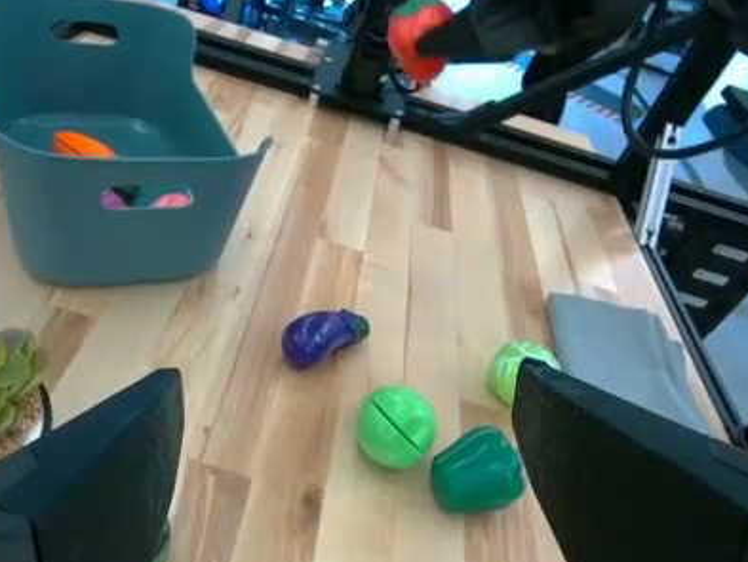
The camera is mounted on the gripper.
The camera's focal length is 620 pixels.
**Question:** In a copy of this image mirrored left-to-right, is the purple eggplant toy at 322,332 to the left or right of the dark green toy pepper at 478,484?
**Answer:** right

**Question:** If the photo is trimmed a little at a time from the bottom, which of the round lime-green toy at 398,421 or the purple eggplant toy at 322,332 gets cut off first?
**Answer:** the round lime-green toy

**Question:** To make the centring error on the teal tupperware bin at 115,90 worse, should the camera be rotated right or left?
**Answer:** right

**Question:** Where, right or left, would the teal tupperware bin at 115,90 be in a top-bottom flipped copy of the picture?
**Answer:** left

**Question:** Held up at the same distance, which would hide a smaller area of the wall behind it, the teal tupperware bin at 115,90 or the round lime-green toy at 398,421?
**Answer:** the round lime-green toy

